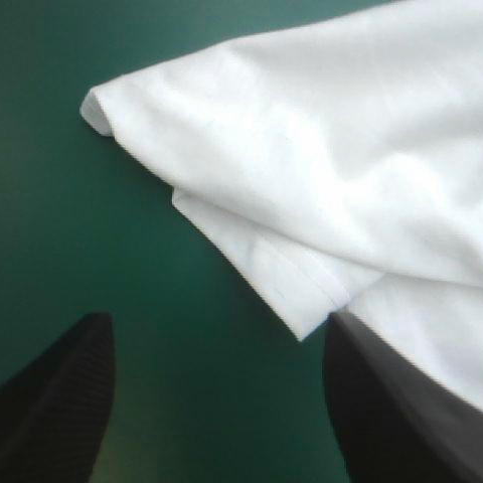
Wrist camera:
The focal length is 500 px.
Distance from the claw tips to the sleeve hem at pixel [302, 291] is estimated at 6cm.
